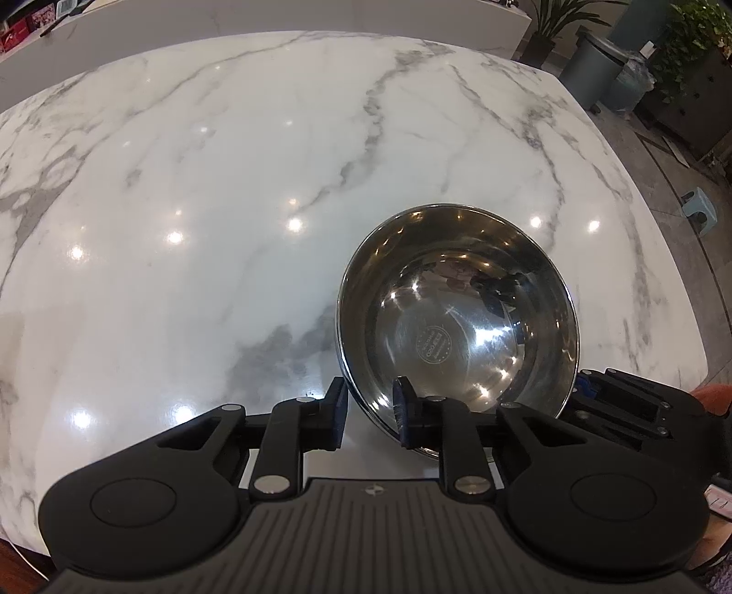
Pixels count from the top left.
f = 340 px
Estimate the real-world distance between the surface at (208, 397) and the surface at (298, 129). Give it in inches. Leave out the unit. 8.8
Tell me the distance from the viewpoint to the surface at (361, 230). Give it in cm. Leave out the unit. 23.3
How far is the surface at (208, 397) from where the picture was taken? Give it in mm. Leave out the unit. 173
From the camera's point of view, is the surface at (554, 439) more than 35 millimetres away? yep
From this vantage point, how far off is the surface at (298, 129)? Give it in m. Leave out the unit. 0.261
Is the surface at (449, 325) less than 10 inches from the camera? yep
